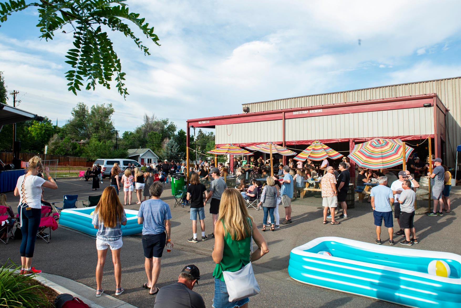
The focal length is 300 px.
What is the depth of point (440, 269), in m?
4.73
